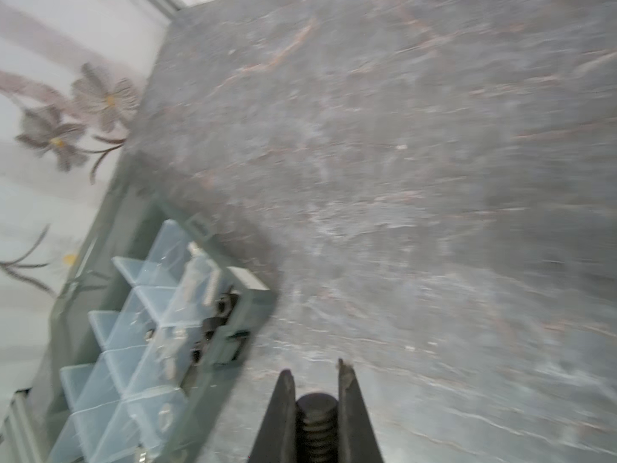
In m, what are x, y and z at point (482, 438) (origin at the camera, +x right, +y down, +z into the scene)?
(0.103, 0.115, 0.172)

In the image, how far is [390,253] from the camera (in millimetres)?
224

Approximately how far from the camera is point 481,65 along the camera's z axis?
214 mm

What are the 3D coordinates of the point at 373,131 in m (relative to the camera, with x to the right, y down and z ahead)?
(0.058, -0.084, 0.254)

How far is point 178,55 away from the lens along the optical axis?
492 mm

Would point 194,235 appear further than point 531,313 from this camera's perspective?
Yes

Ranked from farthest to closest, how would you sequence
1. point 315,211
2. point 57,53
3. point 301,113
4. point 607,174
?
point 57,53, point 301,113, point 315,211, point 607,174

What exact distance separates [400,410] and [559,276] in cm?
12.7

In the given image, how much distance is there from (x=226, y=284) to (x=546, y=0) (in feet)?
1.132

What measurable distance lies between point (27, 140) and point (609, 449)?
2.382ft

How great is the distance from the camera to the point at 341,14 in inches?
11.99

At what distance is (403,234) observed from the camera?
0.725ft

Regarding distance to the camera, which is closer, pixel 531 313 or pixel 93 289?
pixel 531 313

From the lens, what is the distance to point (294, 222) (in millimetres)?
281

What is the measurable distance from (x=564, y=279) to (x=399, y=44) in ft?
0.716

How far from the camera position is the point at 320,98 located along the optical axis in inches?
11.65

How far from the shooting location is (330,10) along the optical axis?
315mm

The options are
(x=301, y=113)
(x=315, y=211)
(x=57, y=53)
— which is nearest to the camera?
(x=315, y=211)

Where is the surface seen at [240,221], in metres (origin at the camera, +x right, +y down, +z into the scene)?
(-0.075, -0.011, 0.322)

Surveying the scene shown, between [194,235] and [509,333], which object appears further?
[194,235]

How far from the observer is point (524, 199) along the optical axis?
0.183 metres

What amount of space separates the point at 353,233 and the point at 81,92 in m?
0.555

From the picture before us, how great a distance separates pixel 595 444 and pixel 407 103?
0.766ft
